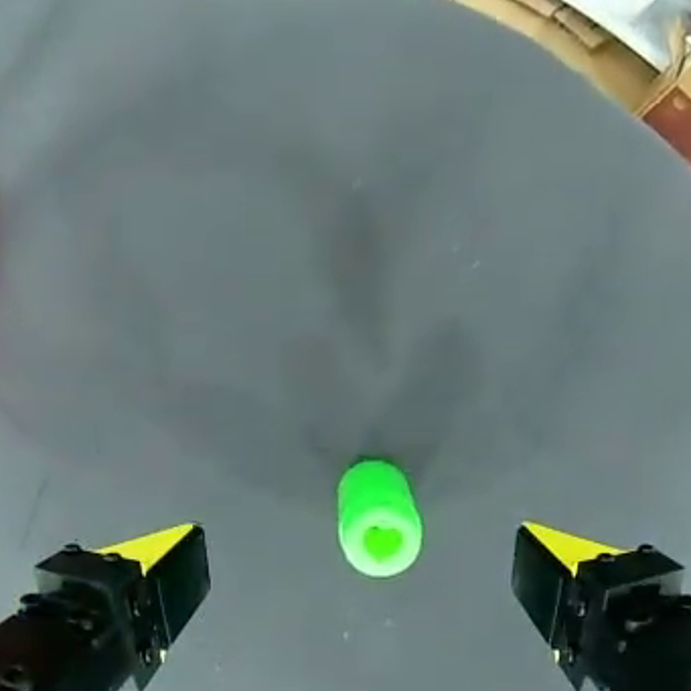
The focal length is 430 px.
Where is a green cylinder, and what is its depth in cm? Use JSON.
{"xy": [379, 521], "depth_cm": 11.5}
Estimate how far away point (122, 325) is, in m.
0.166
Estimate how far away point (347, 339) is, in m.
0.168
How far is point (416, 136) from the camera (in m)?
0.168
